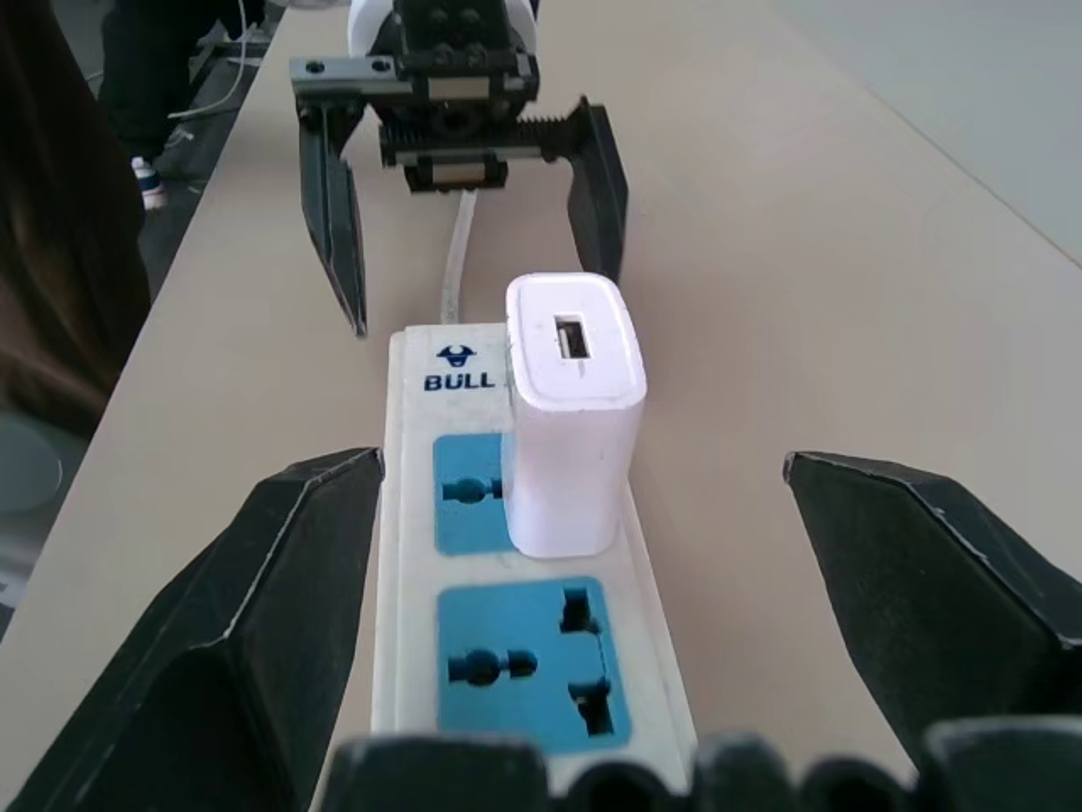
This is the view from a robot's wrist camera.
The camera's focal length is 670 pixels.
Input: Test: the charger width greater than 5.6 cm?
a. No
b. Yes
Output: a. No
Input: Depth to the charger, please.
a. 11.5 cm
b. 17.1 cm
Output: a. 11.5 cm
